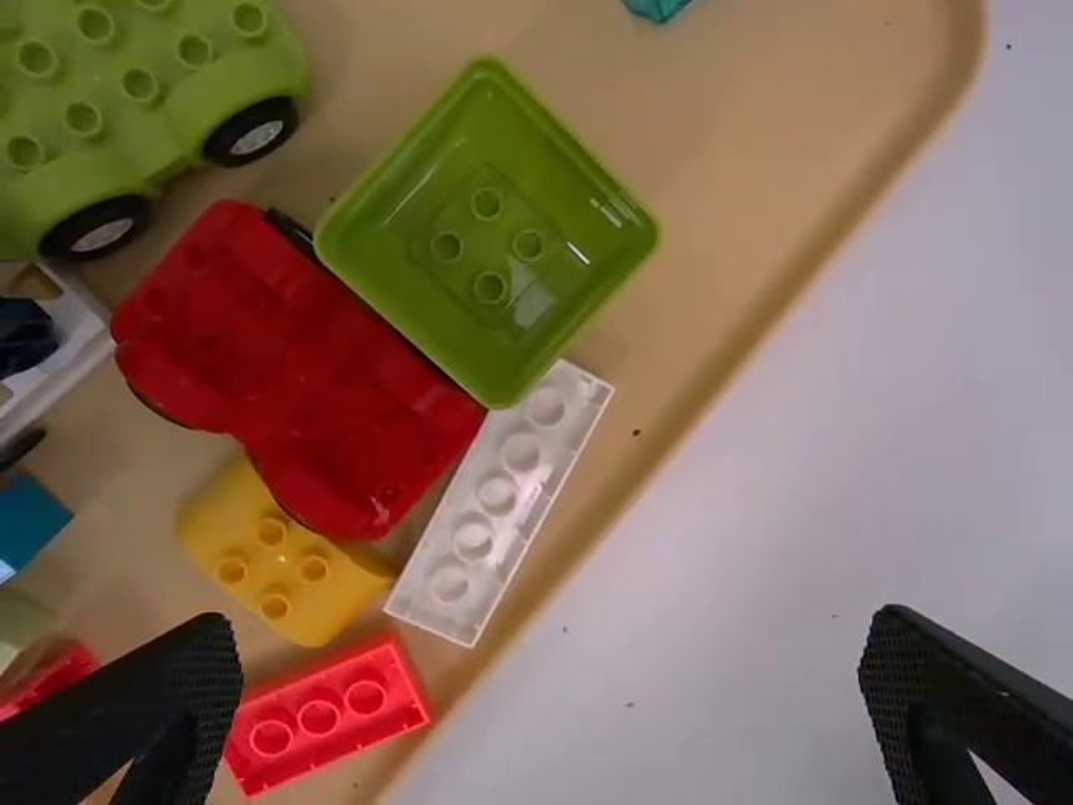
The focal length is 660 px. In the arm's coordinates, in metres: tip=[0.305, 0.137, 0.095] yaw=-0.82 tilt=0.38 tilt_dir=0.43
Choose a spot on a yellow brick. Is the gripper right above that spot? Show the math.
Yellow brick: at (277, 560)
Going straight down, the gripper lands at: (509, 483)
Offset right in the image ≈ -0.069 m
Offset up in the image ≈ -0.019 m
Image right, in the arm's axes = (cos(yaw), sin(yaw)) = (cos(-0.82), sin(-0.82)) = (0.682, -0.731)
Image up, in the arm's axes = (-sin(yaw), cos(yaw)) = (0.731, 0.682)
Move = offset right × image right + offset up × image up = -0.069 × (0.682, -0.731) + (-0.019) × (0.731, 0.682) = (-0.061, 0.037) m
New position = tip + move = (0.305, 0.137) + (-0.061, 0.037) = (0.244, 0.174) m
Length of the move = √((-0.061)² + 0.037²) = 0.071 m
Lined up (within 0.02 m)? 0.071 ≥ 0.02, so no
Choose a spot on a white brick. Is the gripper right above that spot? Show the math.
White brick: at (498, 503)
Going straight down, the gripper lands at: (509, 483)
Offset right in the image ≈ -0.003 m
Offset up in the image ≈ -0.006 m
Image right, in the arm's axes = (cos(yaw), sin(yaw)) = (cos(-0.82), sin(-0.82)) = (0.682, -0.731)
Image up, in the arm's axes = (-sin(yaw), cos(yaw)) = (0.731, 0.682)
Move = offset right × image right + offset up × image up = -0.003 × (0.682, -0.731) + (-0.006) × (0.731, 0.682) = (-0.006, -0.002) m
New position = tip + move = (0.305, 0.137) + (-0.006, -0.002) = (0.299, 0.135) m
Length of the move = √((-0.006)² + (-0.002)²) = 0.006 m
Lined up (within 0.02 m)? 0.006 < 0.02, so yes
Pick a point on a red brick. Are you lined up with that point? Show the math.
Red brick: at (329, 715)
Going straight down, the gripper lands at: (509, 483)
Offset right in the image ≈ -0.060 m
Offset up in the image ≈ -0.077 m
Image right, in the arm's axes = (cos(yaw), sin(yaw)) = (cos(-0.82), sin(-0.82)) = (0.682, -0.731)
Image up, in the arm's axes = (-sin(yaw), cos(yaw)) = (0.731, 0.682)
Move = offset right × image right + offset up × image up = -0.060 × (0.682, -0.731) + (-0.077) × (0.731, 0.682) = (-0.097, -0.009) m
New position = tip + move = (0.305, 0.137) + (-0.097, -0.009) = (0.208, 0.128) m
Length of the move = √((-0.097)² + (-0.009)²) = 0.097 m
Lined up (within 0.02 m)? 0.097 ≥ 0.02, so no
